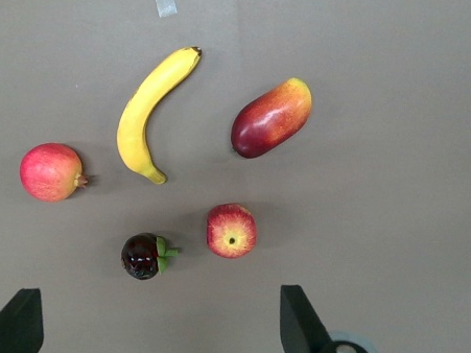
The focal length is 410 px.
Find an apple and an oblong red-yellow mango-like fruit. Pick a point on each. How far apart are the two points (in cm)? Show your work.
Apple: at (231, 222), depth ≈ 51.9 cm
Oblong red-yellow mango-like fruit: at (273, 118), depth ≈ 48.8 cm
Offset in the image plane ≈ 14.0 cm
Depth offset = 51.9 − 48.8 = 3.1 cm
Straight-line distance = √(offset in the image plane² + depth offset²) = √(14.0² + 3.1²) = 14.3 cm
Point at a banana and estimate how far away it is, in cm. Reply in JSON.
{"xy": [182, 61], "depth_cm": 51.0}
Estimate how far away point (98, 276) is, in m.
0.602
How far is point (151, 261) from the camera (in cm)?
54.1
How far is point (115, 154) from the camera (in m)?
0.568
